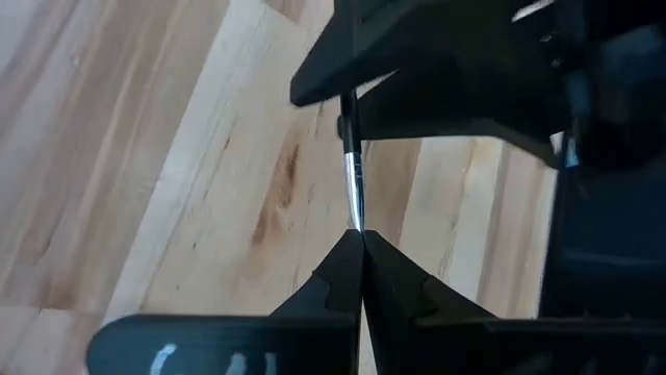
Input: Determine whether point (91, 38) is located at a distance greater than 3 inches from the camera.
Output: Yes
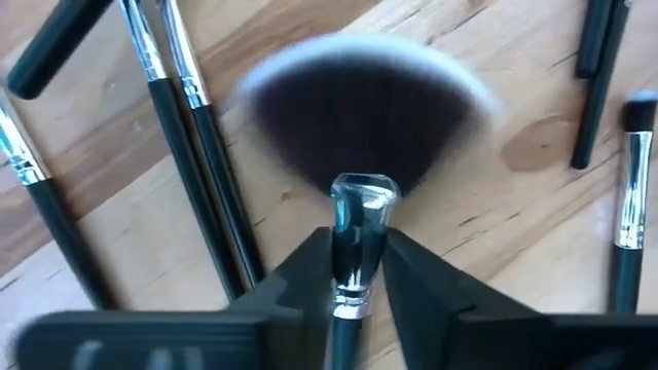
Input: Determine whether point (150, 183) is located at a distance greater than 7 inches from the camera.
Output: No
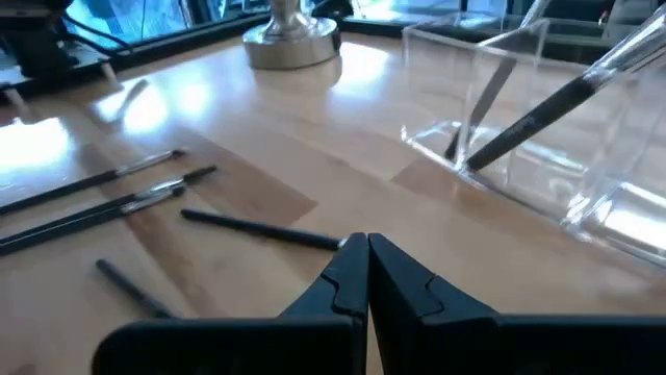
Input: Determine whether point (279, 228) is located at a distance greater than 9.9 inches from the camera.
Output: No
